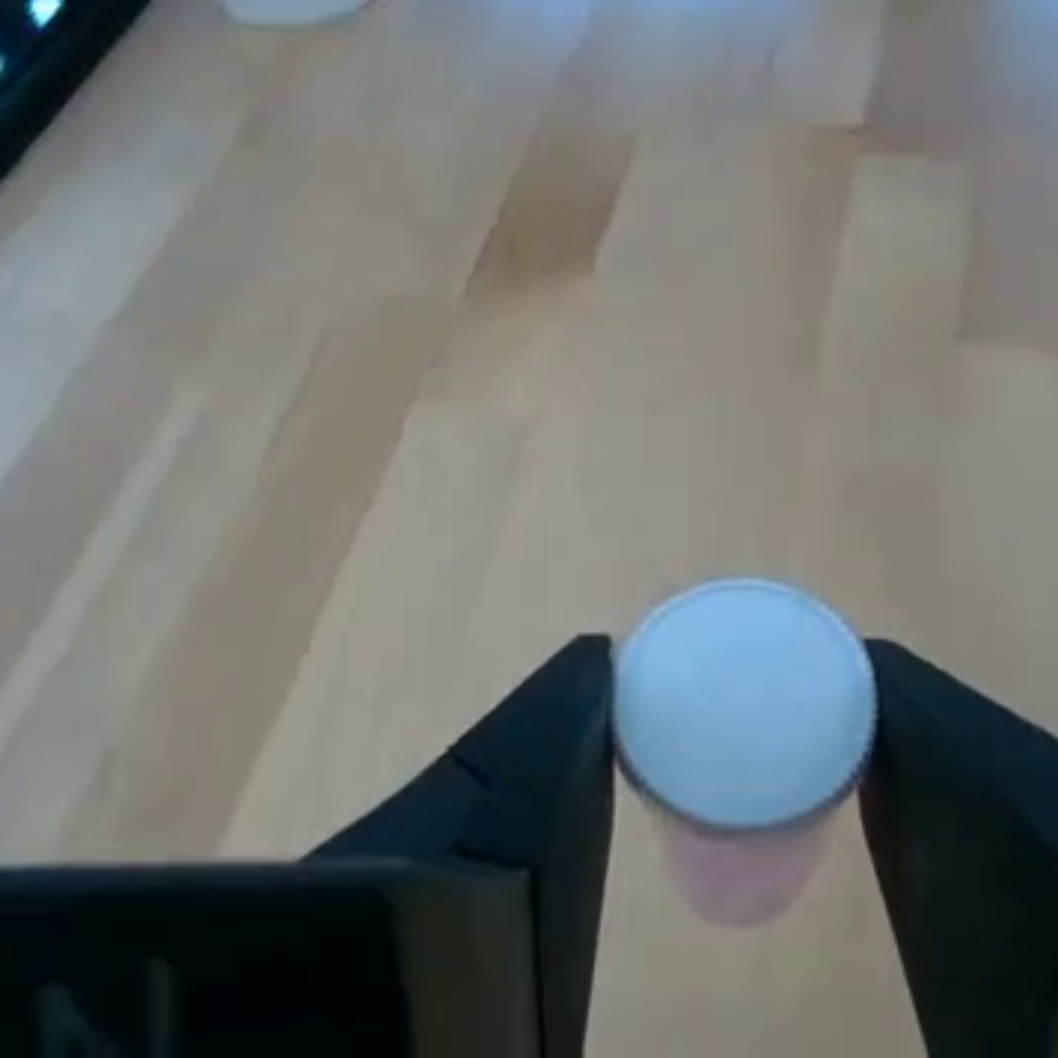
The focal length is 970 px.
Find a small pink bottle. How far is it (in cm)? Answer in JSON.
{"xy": [744, 673], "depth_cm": 9.8}
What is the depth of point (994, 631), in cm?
28.9
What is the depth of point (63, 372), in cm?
37.5
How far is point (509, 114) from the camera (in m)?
0.438
